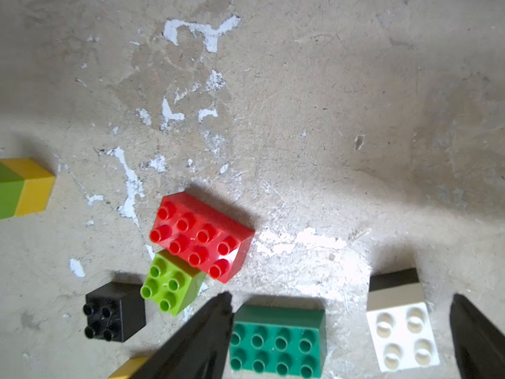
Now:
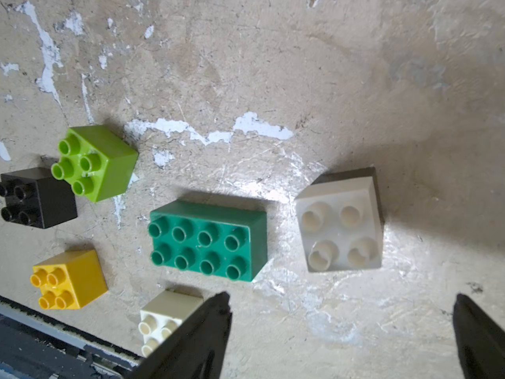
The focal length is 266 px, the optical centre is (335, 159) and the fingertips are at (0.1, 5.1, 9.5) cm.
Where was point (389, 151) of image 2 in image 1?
[426, 254]
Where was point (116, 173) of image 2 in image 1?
[193, 287]
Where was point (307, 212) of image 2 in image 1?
[377, 323]
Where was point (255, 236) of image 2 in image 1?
[321, 335]
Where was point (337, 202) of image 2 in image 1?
[401, 313]
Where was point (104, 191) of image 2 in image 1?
[183, 304]
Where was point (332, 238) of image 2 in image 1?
[397, 341]
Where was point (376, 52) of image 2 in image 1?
[409, 181]
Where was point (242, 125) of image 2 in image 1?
[303, 238]
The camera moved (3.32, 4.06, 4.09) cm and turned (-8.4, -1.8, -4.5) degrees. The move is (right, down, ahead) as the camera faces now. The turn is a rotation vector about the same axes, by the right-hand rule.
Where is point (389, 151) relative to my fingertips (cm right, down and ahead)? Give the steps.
Match in image 1: (426, 254)
Lens distortion: small, but non-square pixels can throw off triangulation
Depth by eye ≈ 13.7 cm
Right of the camera = (x - centre x) × depth / focal length = (389 - 335) × 13.7 / 266 = 2.8 cm
Down from the camera = (y - centre y) × depth / focal length = (151 - 159) × 13.7 / 266 = -0.4 cm
Offset = (right, down, depth) - fingertips = (2.8, -0.4, 13.7) - (0.1, 5.1, 9.5) = (2.7, -5.5, 4.2) cm
Between the fingers? no
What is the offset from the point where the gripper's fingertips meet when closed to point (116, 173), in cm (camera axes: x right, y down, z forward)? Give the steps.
Match in image 1: (193, 287)
Lens distortion: small
With the camera's turn undone = (193, 287) rotated by (8.4, 1.8, 4.5) degrees = (203, 230)
Shift in x = 203 - 116 = 87 px
Pixels from centre = 203 - 335 = -132 px
Depth = (focal length × move right - pixels from centre × move ahead) / shift = (266 × 3.32 - (-132) × 4.09) / 87 = (883.12 - (-539.88)) / 87 = 1423 / 87 = 16.4 cm
Right of the camera = (x - centre x) × depth / focal length = (116 - 335) × 16.4 / 266 = -13.5 cm
Down from the camera = (y - centre y) × depth / focal length = (173 - 159) × 16.4 / 266 = 0.9 cm
Offset = (right, down, depth) - fingertips = (-13.5, 0.9, 16.4) - (0.1, 5.1, 9.5) = (-13.6, -4.2, 6.9) cm
Between the fingers? no
